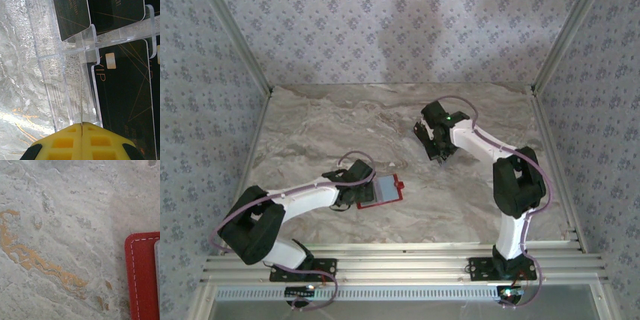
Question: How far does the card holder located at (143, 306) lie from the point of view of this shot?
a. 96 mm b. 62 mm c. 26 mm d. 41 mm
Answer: a. 96 mm

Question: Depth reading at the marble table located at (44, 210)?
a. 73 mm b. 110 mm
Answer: b. 110 mm

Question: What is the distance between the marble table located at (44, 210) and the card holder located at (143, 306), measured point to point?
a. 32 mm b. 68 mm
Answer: b. 68 mm

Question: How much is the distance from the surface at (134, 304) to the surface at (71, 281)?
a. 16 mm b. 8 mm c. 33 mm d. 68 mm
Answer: c. 33 mm

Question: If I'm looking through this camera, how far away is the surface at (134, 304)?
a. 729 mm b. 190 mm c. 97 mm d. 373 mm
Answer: c. 97 mm

